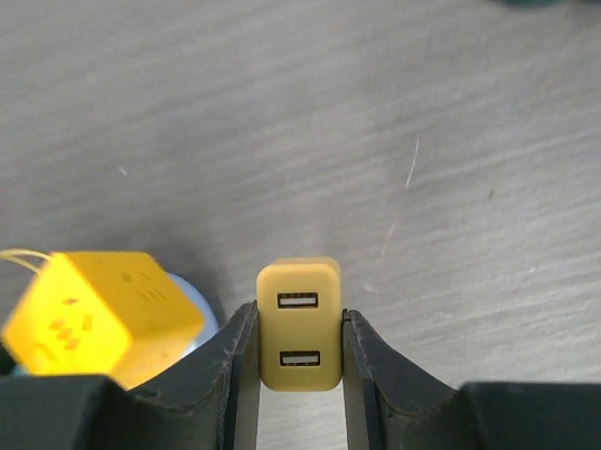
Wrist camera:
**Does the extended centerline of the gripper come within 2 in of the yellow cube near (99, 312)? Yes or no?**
no

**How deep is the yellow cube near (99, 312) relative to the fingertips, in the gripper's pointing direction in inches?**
roughly 0.9 in

